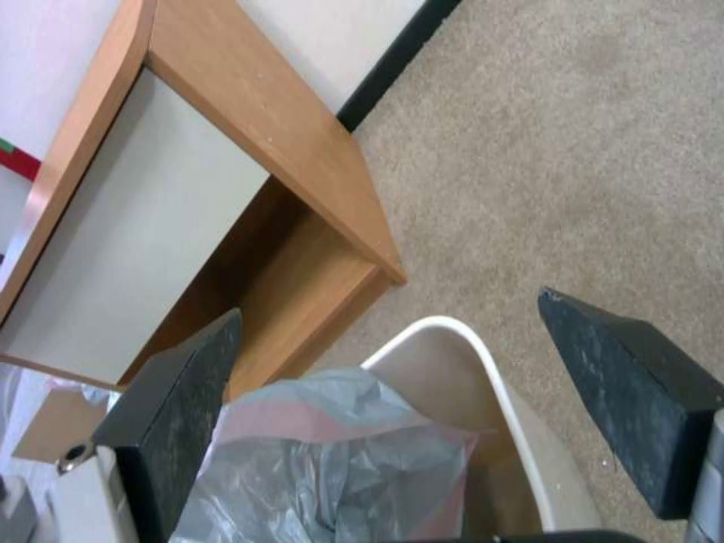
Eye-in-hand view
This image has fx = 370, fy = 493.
Operator: what is the distance from camera to the surface at (71, 401) minus the distance to the surface at (501, 287)
Use cm. Just the number.
Robot: 46.1
Operator: Taking 19 centimetres as the threshold, is the surface at (56, 307) beyond it from the camera? Return a boolean.
Robot: True
Operator: Camera distance of the surface at (543, 90)? Use cm. Just the number.
Robot: 59.5
Operator: How far away does the surface at (81, 76) sit from the point where this was shot? Use cm. Just the number.
Robot: 64.4
Operator: Give me the depth of the surface at (267, 67). Use cm. Just the number.
Robot: 59.0
Operator: Please report the distance between the lens and the surface at (472, 104). Use cm. Just the number.
Robot: 67.9
